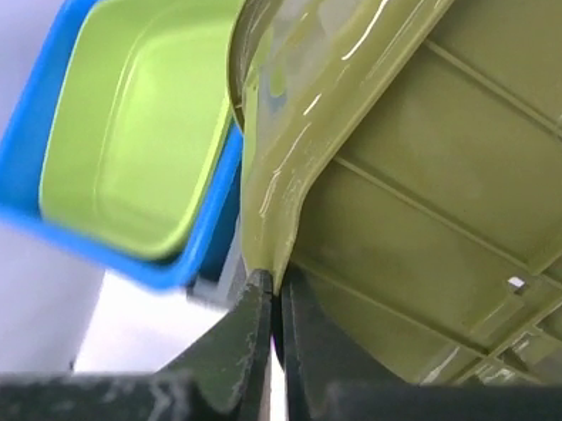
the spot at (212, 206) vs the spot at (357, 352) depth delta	344 millimetres
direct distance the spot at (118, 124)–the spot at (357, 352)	688 millimetres
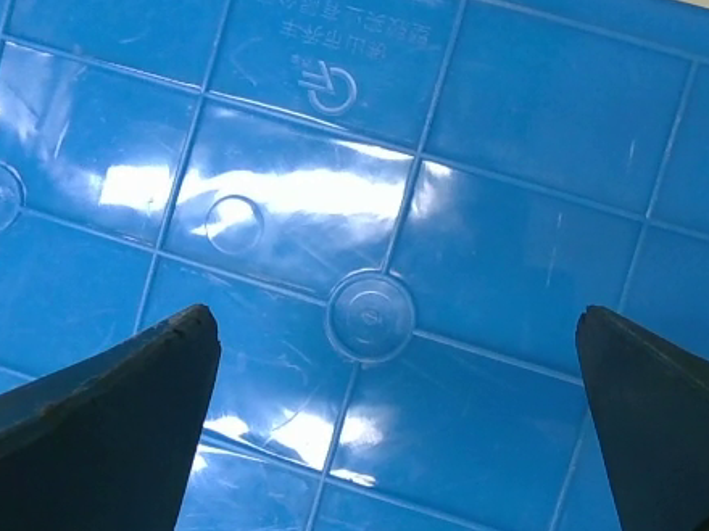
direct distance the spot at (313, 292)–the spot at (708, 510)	134 millimetres
